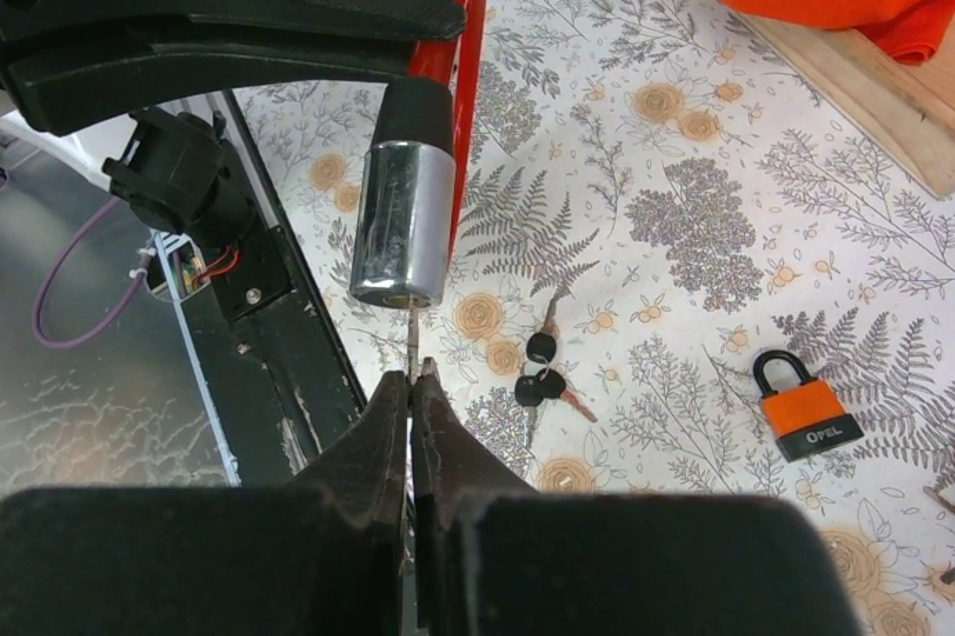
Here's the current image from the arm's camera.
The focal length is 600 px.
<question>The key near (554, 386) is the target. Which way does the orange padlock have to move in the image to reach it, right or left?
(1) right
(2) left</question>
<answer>(2)</answer>
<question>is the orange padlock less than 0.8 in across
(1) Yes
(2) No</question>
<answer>(2)</answer>
